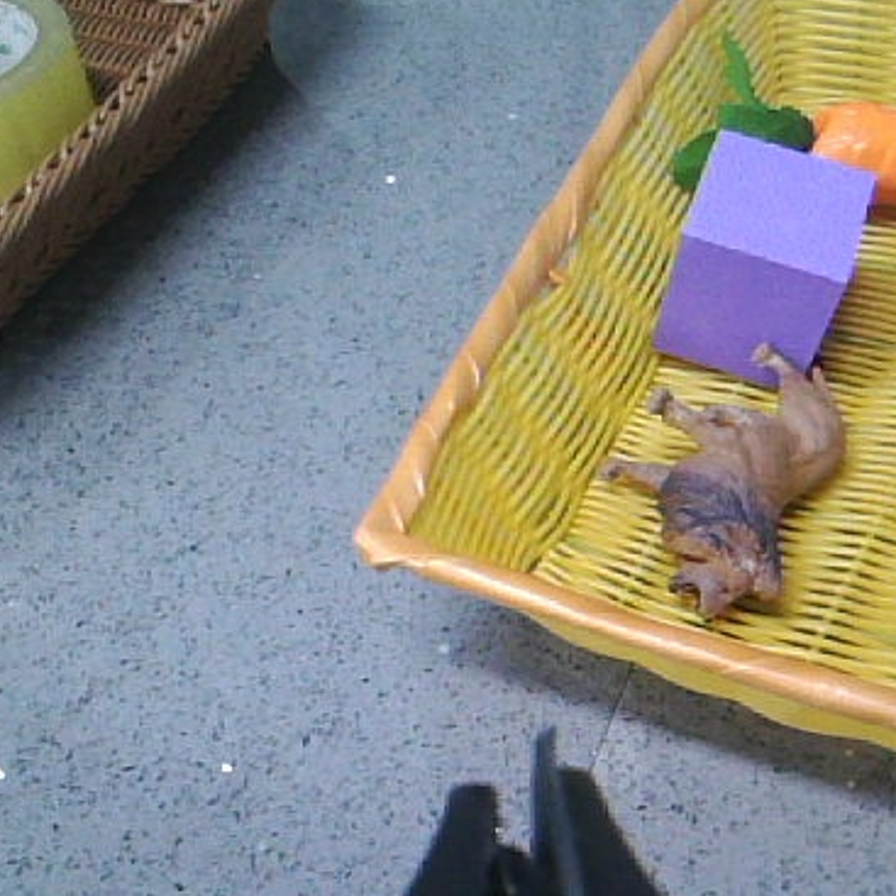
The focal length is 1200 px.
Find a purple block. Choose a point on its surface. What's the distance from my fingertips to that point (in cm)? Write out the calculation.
Where the fingertips would meet: at (532, 872), depth ≈ 11.7 cm
Purple block: at (772, 228), depth ≈ 41.8 cm
Forward = object depth − fingertip depth = 41.8 − 11.7 = 30.1 cm
Right of the fingertips ≈ 9.1 cm
Down from the fingertips ≈ -14.1 cm
Total distance = √(forward² + right² + down²) = √(30.1² + 9.1² + (-14.1)²) = 34.5 cm
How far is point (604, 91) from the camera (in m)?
0.599
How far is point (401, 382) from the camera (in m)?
0.482
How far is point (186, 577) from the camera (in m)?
0.428
